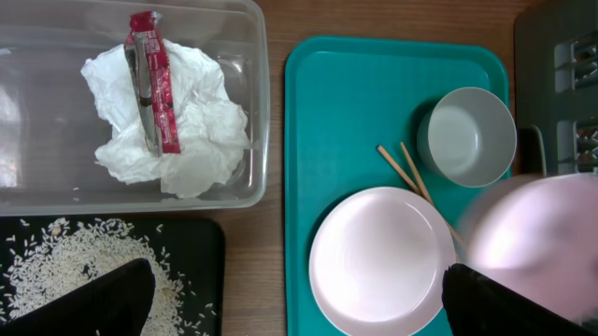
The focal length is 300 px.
The camera depth at point (370,249) is 37.7cm.
The z-distance from the camera to point (555,19) is 37.2cm.
The segment joining point (114,249) and point (454,102) has a length of 44.1cm.
Point (370,249) lies at a distance from point (83,141) of about 35.5cm.
Point (454,102) has a depth from the camera of 38.3cm.
Between point (533,86) and point (83,141), the more distant from the lens is point (533,86).
Measured from the camera, point (114,249) is 33.4cm away.
Point (302,26) is at a depth of 38.1cm.
